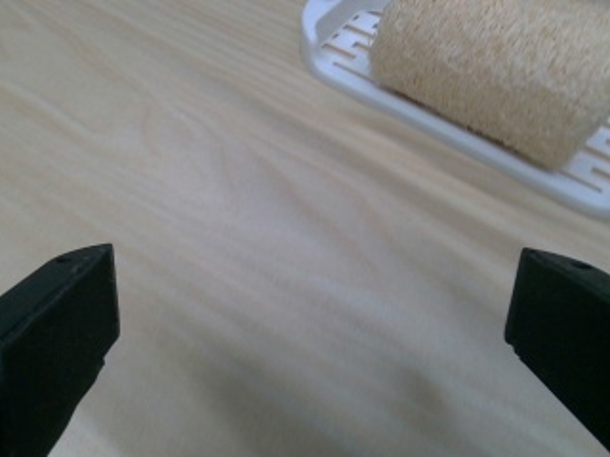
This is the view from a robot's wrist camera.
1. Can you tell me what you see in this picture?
I see a tan, rough-textured roll on a white slotted tray on a light wooden surface, with my two black gripper fingers at the sides.
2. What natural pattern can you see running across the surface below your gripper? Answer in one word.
Woodgrain
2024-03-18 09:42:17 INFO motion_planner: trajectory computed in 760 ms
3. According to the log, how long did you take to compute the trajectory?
760 ms
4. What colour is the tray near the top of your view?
The tray is white.
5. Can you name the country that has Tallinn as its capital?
Estonia
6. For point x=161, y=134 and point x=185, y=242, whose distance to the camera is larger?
point x=161, y=134
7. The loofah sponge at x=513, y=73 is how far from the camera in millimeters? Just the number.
137
